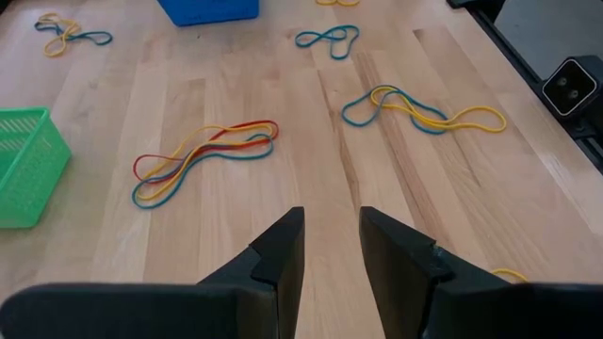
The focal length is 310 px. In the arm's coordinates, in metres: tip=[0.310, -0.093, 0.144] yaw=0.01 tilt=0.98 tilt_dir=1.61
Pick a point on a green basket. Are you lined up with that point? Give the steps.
Green basket: at (34, 149)
Where the gripper would land if lowered vertically: (325, 314)
Error right in the image ≈ -0.259 m
Error up in the image ≈ 0.129 m
Image right, in the arm's axes = (cos(yaw), sin(yaw)) = (cos(0.01), sin(0.01)) = (1.000, 0.010)
Image up, in the arm's axes = (-sin(yaw), cos(yaw)) = (-0.010, 1.000)
Move = error right × image right + error up × image up = -0.259 × (1.000, 0.010) + 0.129 × (-0.010, 1.000) = (-0.260, 0.126) m
Goal = tip + move = (0.310, -0.093) + (-0.260, 0.126) = (0.050, 0.033) m
Length of the move = √((-0.260)² + 0.126²) = 0.289 m
Lined up (within 0.02 m)? 0.289 ≥ 0.02, so no
